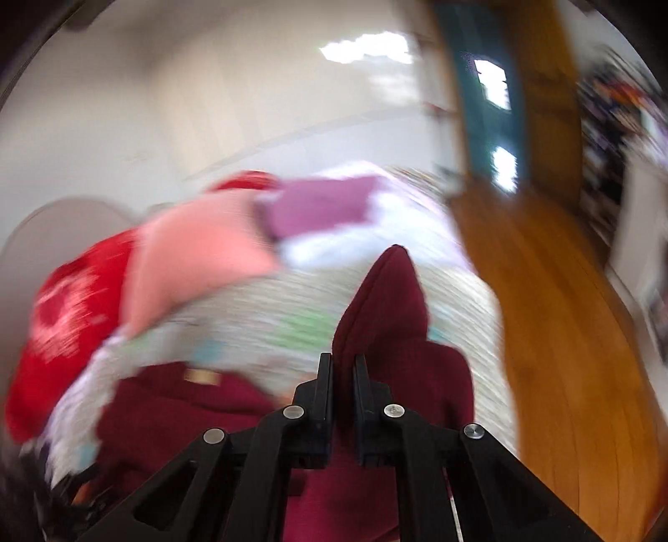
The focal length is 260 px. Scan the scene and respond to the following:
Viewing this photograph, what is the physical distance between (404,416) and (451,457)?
21 mm

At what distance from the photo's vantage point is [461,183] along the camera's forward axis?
2070mm

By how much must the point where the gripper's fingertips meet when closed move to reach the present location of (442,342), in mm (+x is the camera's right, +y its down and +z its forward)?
(119, 16, 141)

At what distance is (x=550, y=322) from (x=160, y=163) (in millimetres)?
2809

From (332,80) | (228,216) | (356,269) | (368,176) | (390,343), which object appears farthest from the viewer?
(332,80)

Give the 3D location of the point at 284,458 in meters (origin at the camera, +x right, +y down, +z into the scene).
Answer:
(-0.015, 0.046, 0.061)

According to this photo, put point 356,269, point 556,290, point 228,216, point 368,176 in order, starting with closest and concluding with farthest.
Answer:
point 356,269, point 228,216, point 368,176, point 556,290

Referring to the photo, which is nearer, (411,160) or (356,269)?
(356,269)

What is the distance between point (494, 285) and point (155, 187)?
2452 millimetres

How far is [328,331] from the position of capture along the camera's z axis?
1.063 feet

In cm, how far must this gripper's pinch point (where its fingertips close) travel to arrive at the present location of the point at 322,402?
4.6

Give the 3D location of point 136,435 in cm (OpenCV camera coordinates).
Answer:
(-27.2, 19.1, 23.3)

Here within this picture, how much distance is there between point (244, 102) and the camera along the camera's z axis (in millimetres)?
1442

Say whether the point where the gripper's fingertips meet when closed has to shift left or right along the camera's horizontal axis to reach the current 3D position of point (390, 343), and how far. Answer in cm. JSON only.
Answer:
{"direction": "right", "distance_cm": 2.9}

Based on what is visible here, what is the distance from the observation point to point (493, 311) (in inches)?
13.45

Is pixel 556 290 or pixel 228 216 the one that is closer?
pixel 228 216

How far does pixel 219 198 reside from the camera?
1.830 ft

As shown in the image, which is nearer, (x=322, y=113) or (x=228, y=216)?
(x=228, y=216)

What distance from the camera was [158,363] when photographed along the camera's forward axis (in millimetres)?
373

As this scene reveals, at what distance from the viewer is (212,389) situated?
289mm

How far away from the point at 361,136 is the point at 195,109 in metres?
1.398

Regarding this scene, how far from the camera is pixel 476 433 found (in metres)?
0.062

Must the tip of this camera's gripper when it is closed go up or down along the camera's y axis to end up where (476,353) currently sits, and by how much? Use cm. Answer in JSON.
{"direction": "down", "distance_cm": 3.3}

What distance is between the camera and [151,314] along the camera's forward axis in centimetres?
46.4

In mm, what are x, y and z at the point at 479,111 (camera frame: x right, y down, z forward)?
(1430, -1838, 1789)

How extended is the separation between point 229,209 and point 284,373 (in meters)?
0.414

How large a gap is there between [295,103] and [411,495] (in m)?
1.987
